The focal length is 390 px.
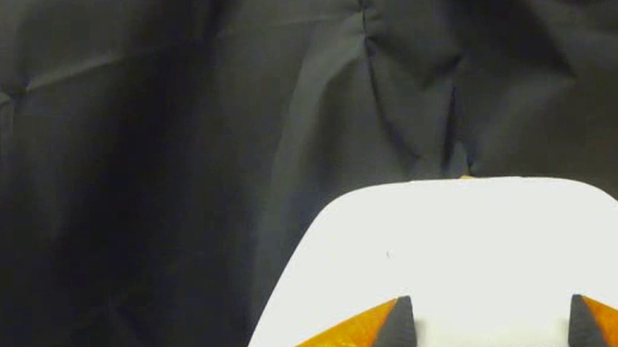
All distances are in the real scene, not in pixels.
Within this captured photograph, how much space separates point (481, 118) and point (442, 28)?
0.149m

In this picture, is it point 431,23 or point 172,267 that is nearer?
point 431,23

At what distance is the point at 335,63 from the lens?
1.775 feet

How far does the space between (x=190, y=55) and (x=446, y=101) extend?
370mm

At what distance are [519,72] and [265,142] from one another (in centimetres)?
37.0

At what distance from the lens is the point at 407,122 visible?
0.553 meters

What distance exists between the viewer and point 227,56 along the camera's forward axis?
509 mm

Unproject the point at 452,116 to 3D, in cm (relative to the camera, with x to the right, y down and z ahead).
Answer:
(19.2, -8.9, 48.4)

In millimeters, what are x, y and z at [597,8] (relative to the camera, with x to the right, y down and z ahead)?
(237, -171, 235)

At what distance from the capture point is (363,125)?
578 mm

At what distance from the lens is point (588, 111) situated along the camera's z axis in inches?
11.16

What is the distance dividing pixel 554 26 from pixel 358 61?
30.9cm

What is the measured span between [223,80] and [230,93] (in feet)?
0.077

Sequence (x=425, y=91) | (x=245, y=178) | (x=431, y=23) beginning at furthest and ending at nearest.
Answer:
(x=245, y=178) > (x=425, y=91) > (x=431, y=23)

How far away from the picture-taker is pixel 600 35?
0.796 ft

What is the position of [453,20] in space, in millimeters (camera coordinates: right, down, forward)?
(168, -221, 421)

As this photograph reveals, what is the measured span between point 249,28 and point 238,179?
0.244m

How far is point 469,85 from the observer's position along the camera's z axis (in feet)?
1.399

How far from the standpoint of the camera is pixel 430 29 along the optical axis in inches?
18.12

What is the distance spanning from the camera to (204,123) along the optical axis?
54.4cm

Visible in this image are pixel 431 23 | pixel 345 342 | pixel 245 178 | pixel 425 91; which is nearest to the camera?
pixel 345 342

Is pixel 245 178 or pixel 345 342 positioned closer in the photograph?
pixel 345 342

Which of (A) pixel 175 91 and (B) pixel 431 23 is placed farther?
(A) pixel 175 91
